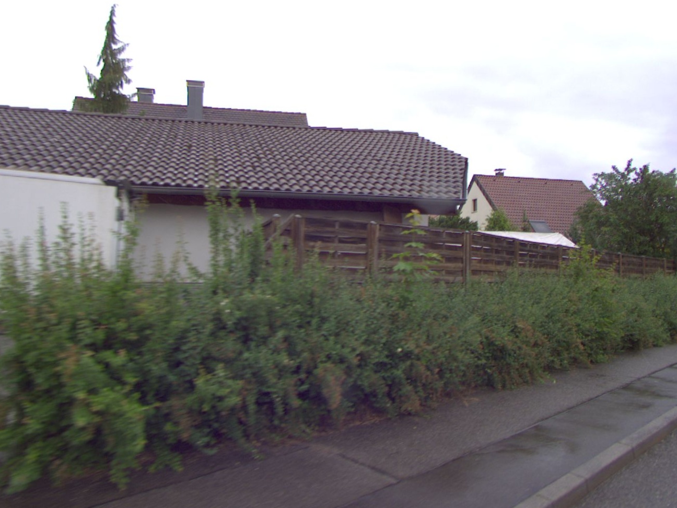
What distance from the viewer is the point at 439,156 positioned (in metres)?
10.5

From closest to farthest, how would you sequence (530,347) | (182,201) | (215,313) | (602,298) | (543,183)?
(215,313) → (530,347) → (182,201) → (602,298) → (543,183)

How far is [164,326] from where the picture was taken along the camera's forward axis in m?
4.02

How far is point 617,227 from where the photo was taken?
1703 cm

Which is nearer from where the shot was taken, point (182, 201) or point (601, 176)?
point (182, 201)

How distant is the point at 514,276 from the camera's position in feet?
27.8

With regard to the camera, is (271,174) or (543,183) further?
(543,183)

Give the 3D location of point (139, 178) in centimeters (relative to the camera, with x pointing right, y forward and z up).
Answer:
(-265, 673, 97)

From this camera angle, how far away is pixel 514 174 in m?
40.4

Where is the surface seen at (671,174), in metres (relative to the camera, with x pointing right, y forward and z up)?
(10.51, 17.53, 2.42)

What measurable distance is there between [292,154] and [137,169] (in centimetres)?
306

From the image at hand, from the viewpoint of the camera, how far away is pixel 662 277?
42.2 feet

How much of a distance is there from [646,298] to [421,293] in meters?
6.46

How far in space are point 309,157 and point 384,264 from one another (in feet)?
12.2

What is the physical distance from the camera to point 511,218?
1416 inches

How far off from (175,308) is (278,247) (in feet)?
4.59

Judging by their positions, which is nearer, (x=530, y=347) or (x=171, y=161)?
(x=530, y=347)

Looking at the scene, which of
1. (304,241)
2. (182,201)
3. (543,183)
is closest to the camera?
(304,241)

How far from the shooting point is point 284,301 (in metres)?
4.53

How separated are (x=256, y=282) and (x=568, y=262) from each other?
6450mm

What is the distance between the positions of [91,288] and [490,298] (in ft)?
15.8

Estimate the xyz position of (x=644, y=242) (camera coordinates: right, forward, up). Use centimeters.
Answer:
(994, 1791, 36)

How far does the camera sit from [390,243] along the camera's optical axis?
258 inches
